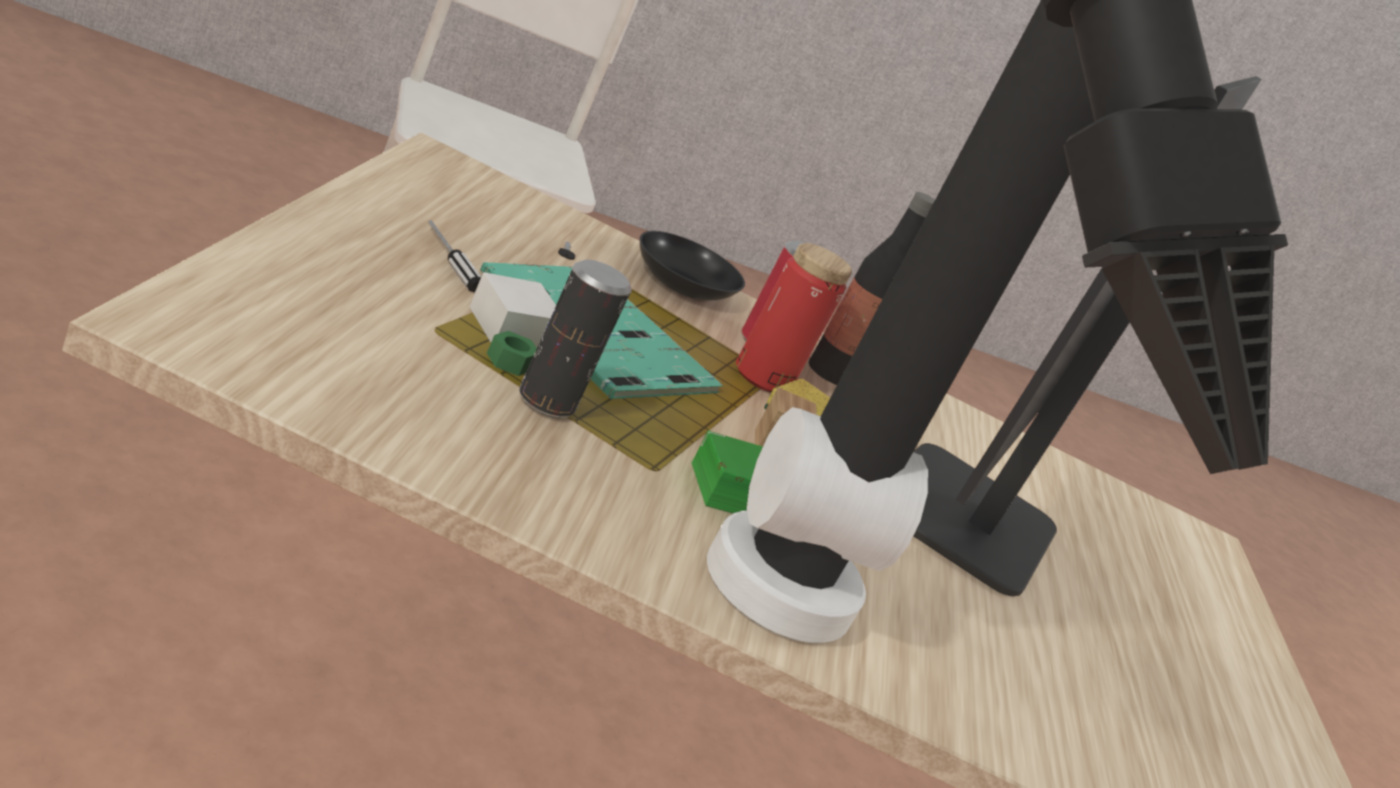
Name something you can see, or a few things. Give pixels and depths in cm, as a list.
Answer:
- screwdriver (459, 263): 129.4 cm
- block (512, 306): 119.9 cm

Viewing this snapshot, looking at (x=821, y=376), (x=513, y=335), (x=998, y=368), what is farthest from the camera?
(x=998, y=368)

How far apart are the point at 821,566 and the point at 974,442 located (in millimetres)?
576

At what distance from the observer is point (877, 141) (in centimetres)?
421.2

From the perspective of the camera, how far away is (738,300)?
1.589 meters

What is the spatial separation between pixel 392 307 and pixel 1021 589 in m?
0.638

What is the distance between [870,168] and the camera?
4256mm

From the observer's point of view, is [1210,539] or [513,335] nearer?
[513,335]

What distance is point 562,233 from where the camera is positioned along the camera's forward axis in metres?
1.524

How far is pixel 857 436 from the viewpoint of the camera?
3.151 feet

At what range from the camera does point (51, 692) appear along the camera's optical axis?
1701 mm

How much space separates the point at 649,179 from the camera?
4.151 metres

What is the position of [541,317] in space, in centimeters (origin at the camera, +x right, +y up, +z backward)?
(-14.6, 7.1, -120.8)

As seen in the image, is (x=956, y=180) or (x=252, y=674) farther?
(x=252, y=674)

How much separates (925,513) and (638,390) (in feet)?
1.003

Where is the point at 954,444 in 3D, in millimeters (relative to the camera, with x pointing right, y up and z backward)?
(290, -58, -1494)

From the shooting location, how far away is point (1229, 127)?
1.921ft

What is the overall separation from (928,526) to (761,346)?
25.9 centimetres
